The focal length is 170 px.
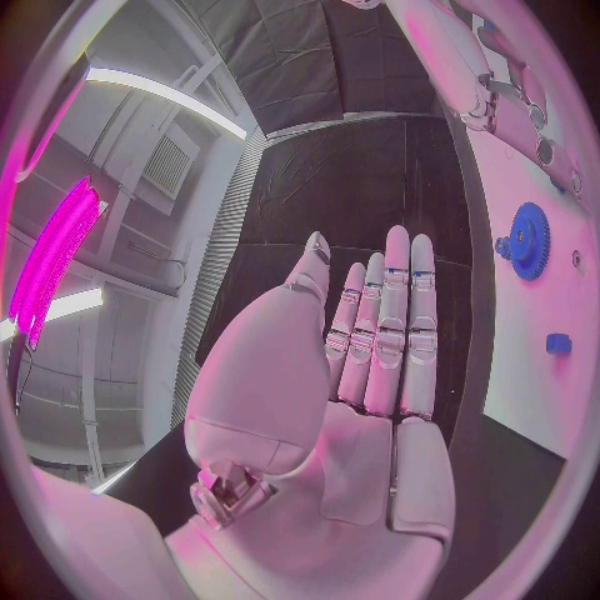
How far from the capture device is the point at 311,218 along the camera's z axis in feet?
2.779

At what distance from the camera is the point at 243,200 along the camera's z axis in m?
1.192

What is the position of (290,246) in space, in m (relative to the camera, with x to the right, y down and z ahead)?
(-0.064, -0.237, 0.878)

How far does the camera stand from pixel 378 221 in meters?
0.678

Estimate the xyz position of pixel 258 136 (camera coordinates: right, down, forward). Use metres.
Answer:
(-0.443, -1.323, 1.346)

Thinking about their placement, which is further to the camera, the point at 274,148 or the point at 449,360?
the point at 274,148

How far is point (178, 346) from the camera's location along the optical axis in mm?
1290

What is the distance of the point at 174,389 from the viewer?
122.5 cm

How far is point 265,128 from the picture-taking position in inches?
42.10

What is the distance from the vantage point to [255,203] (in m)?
1.102

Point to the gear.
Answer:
[530,241]

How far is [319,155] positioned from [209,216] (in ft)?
3.639

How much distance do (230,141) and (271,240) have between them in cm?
156.0

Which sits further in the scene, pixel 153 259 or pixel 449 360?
pixel 153 259

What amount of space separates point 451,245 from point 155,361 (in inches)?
95.07

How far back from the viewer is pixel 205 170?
1607mm

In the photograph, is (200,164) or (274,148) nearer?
(274,148)

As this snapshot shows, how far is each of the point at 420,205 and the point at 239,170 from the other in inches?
58.84
